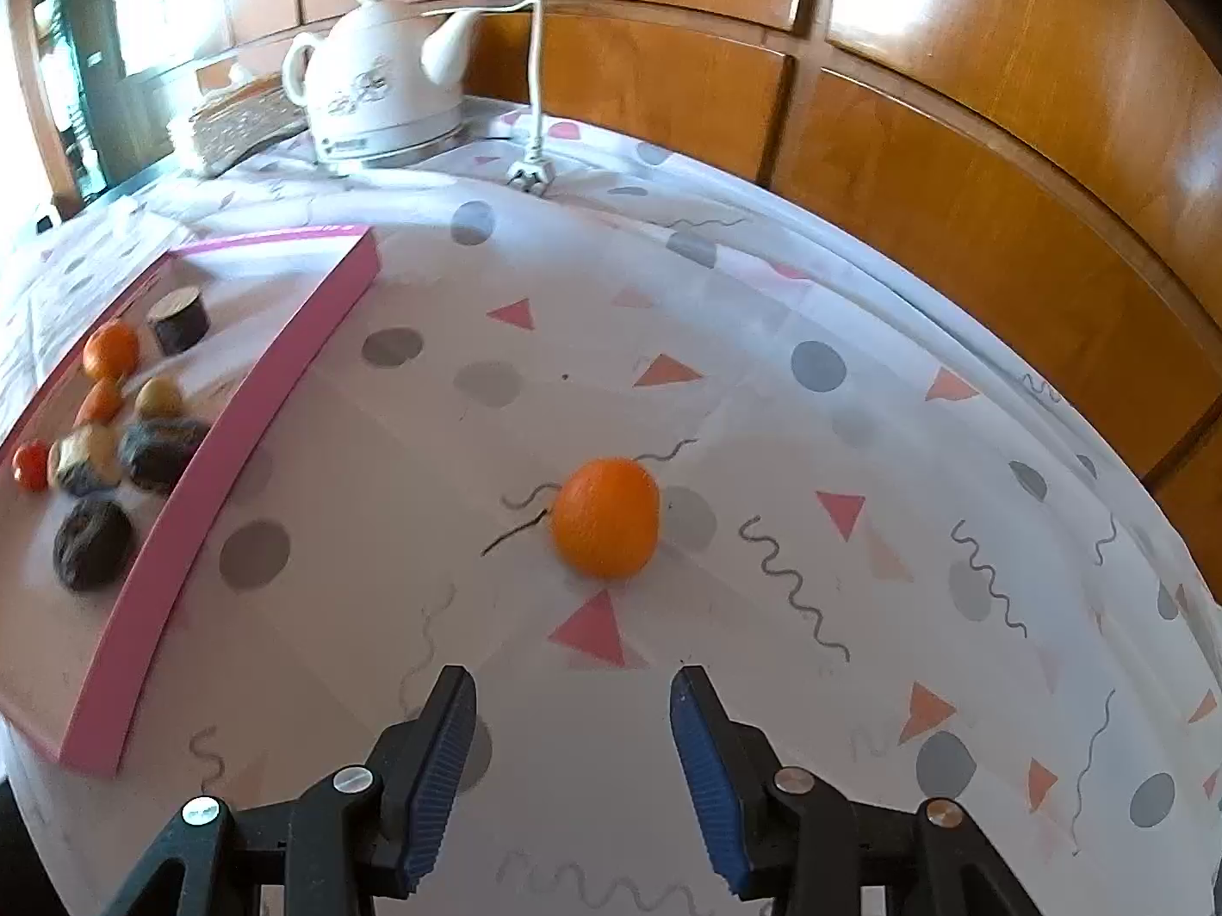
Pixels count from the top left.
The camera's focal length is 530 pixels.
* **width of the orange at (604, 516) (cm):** 3.6
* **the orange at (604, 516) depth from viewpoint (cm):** 16.7
